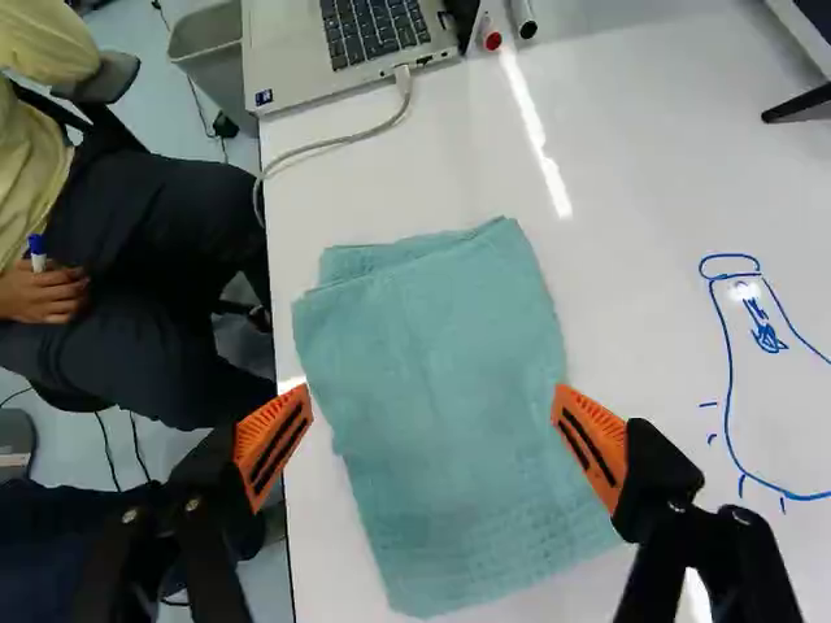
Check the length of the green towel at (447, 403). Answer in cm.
24.5
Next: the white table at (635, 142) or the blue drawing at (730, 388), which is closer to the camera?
blue drawing
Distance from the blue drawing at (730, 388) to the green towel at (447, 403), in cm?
19.2
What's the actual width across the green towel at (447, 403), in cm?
16.7
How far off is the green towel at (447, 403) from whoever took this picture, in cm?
20.9
